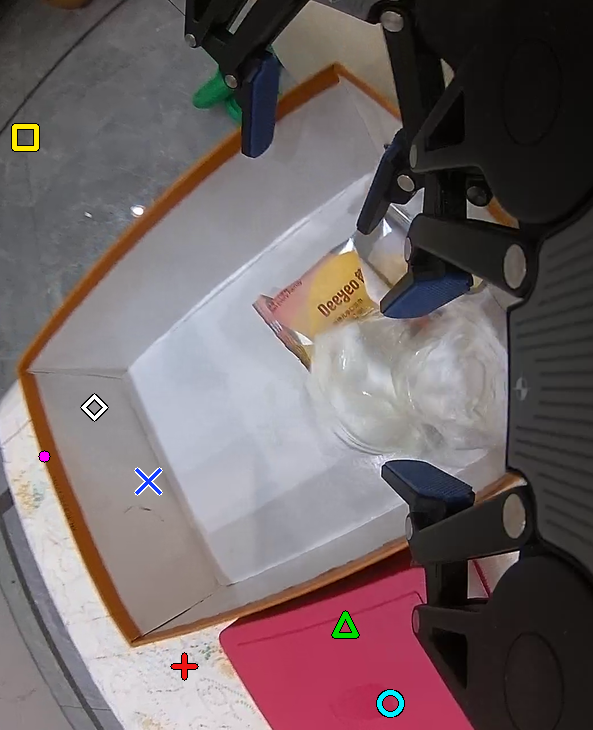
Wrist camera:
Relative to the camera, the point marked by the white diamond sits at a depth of 29.0 cm.
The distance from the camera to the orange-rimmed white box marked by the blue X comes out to 29.5 cm.
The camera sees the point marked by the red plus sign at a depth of 30.3 cm.
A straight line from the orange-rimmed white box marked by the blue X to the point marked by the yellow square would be 160.6 cm long.
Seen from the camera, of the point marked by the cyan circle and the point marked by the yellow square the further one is the point marked by the yellow square.
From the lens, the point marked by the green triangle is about 14.1 cm away.
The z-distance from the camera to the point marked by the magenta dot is 22.8 cm.
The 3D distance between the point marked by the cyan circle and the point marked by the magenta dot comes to 23.5 cm.
